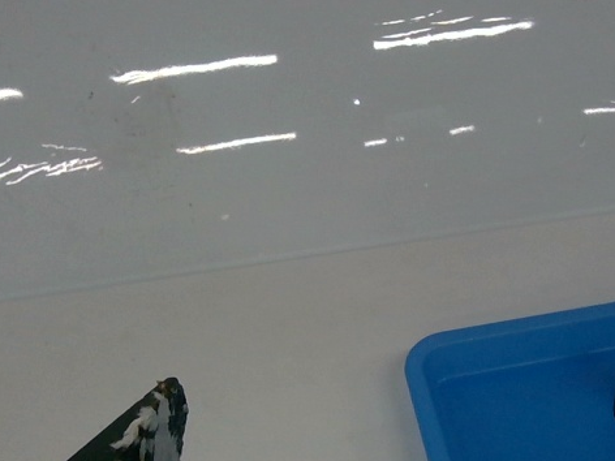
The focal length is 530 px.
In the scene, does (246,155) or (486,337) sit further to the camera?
(246,155)

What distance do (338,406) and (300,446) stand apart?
41mm

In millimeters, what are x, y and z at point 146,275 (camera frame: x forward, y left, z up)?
(568, 167, -48)

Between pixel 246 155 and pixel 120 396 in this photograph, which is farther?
pixel 246 155

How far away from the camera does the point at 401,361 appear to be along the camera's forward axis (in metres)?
0.412

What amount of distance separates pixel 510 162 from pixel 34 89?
46.2cm

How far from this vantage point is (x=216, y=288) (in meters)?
0.529

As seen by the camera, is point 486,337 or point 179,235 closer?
point 486,337

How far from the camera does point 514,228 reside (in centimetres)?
53.7

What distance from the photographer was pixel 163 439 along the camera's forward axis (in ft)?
0.290

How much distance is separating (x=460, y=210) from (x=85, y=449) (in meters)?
0.511

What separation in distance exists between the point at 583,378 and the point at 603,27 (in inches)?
13.70

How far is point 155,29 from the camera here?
0.508 m

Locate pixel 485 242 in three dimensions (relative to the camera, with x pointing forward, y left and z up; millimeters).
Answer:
(523, -180, -13)

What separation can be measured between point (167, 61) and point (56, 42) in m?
0.096

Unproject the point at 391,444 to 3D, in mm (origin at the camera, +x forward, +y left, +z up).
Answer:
(351, -58, -149)

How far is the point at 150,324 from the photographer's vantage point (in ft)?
1.646

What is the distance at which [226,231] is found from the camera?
0.557 meters

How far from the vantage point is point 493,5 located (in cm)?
50.0

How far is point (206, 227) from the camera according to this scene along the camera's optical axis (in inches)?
21.90

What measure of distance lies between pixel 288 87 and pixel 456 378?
1.020 ft
